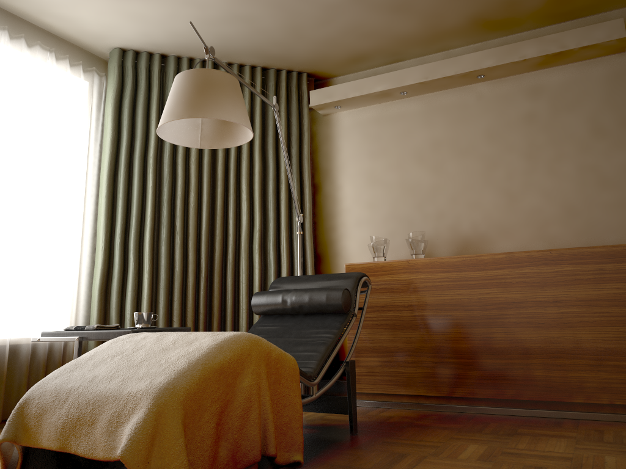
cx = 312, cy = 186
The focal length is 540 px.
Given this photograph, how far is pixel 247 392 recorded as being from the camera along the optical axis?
1856 mm

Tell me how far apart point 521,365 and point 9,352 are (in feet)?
9.47

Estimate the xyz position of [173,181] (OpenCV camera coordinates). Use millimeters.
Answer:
(-1007, -35, 3892)

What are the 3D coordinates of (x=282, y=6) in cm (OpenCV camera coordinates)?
(-20, -114, 342)

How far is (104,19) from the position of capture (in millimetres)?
3517

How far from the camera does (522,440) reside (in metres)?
2.40

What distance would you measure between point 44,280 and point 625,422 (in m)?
3.33

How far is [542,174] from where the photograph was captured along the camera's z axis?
357 cm

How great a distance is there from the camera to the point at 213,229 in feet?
12.8

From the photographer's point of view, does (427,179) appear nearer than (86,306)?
No

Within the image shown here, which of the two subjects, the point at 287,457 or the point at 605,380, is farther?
the point at 605,380

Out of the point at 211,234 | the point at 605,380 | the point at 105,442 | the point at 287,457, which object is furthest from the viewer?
the point at 211,234

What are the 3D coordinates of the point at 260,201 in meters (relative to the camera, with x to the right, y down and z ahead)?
(-0.39, 0.12, 3.99)

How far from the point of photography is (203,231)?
3823mm

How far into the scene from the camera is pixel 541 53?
3494 millimetres

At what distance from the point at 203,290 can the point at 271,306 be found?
95cm

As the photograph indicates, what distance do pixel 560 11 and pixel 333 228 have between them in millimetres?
2187

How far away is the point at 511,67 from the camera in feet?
12.0

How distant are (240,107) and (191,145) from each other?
1.35ft

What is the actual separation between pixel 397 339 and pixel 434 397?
1.27ft

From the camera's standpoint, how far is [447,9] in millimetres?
3496

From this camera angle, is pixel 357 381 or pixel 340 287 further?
pixel 357 381

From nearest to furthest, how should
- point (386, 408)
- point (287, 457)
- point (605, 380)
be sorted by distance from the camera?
point (287, 457) < point (605, 380) < point (386, 408)
